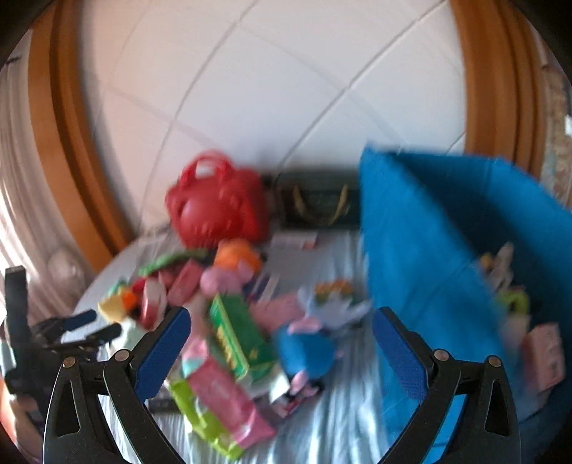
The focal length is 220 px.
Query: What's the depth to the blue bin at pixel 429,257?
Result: around 0.15 metres
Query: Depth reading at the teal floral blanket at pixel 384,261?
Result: I can't see the teal floral blanket here.
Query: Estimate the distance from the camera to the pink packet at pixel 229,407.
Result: around 0.28 metres
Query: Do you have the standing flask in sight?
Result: no
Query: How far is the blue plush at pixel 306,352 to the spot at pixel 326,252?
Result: around 0.34 metres
